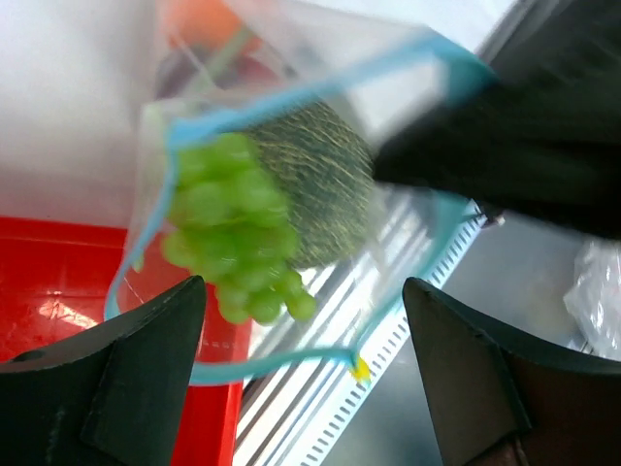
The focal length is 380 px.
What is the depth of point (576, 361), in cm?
6.7
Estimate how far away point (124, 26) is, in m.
0.294
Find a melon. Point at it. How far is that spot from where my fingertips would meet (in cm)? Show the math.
Where the fingertips would meet: pixel (307, 285), depth: about 14.9 cm
Melon: pixel (317, 159), depth: about 20.9 cm
Forward = object depth - fingertip depth = 20.9 - 14.9 = 6.0 cm
Right of the fingertips: about 0.5 cm
Down from the fingertips: about -6.2 cm
Total distance = sqrt(forward^2 + right^2 + down^2) = sqrt(6.0^2 + 0.5^2 + (-6.2)^2) = 8.6 cm
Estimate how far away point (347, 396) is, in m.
0.454
